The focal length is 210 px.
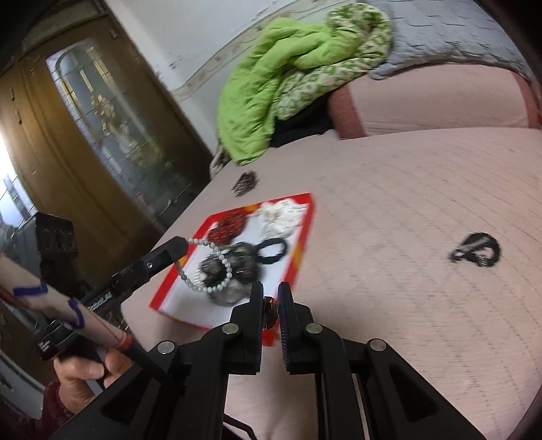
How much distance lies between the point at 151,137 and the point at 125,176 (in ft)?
0.88

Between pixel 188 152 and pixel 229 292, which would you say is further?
pixel 188 152

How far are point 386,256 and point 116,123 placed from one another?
124.9 cm

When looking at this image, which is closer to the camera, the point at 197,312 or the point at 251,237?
the point at 197,312

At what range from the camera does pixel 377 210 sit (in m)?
0.29

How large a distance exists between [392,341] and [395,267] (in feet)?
0.29

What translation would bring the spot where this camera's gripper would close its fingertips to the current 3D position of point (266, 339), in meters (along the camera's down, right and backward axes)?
(0.080, -0.002, -0.079)

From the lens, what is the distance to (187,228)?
23.44 inches

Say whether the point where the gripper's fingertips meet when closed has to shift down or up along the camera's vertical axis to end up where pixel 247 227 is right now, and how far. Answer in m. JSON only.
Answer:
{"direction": "up", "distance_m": 0.048}

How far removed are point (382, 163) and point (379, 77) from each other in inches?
12.20

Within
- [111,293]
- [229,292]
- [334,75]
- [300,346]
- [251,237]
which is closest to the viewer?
[300,346]

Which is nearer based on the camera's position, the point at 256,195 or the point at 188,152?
the point at 256,195

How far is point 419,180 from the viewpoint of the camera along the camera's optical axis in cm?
27.8

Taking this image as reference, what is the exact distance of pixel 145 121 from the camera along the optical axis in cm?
89.1

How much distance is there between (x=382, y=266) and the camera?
0.22 metres

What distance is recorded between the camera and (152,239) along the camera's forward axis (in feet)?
3.22

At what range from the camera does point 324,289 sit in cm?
23.6

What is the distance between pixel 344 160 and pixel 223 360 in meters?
0.49

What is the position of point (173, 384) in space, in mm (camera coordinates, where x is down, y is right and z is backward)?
(51, -32, -52)

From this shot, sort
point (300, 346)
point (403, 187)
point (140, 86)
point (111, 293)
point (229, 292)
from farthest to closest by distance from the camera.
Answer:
point (140, 86) → point (403, 187) → point (229, 292) → point (111, 293) → point (300, 346)

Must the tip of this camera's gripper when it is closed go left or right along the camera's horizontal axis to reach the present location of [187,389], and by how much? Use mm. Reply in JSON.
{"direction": "left", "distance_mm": 24}

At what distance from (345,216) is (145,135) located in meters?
1.11

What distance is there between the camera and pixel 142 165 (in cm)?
92.0

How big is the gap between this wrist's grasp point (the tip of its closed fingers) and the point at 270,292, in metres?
0.14

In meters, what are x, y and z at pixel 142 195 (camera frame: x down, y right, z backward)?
(-0.200, -0.649, -0.932)

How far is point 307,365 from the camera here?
0.211 ft

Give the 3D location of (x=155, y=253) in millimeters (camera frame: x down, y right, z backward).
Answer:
(16, -94, -157)
